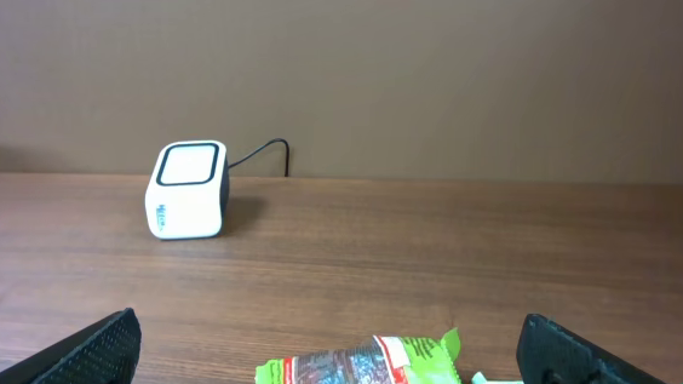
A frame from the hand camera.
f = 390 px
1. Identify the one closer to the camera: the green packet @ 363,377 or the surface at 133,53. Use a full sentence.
From the camera's viewpoint, the closer of the green packet @ 363,377 and the surface at 133,53 is the green packet @ 363,377.
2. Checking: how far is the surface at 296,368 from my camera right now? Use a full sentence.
From the viewpoint of this photo, the surface at 296,368 is 25.6 centimetres away.
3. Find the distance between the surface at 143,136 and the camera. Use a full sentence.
The camera is separated from the surface at 143,136 by 63.7 centimetres.
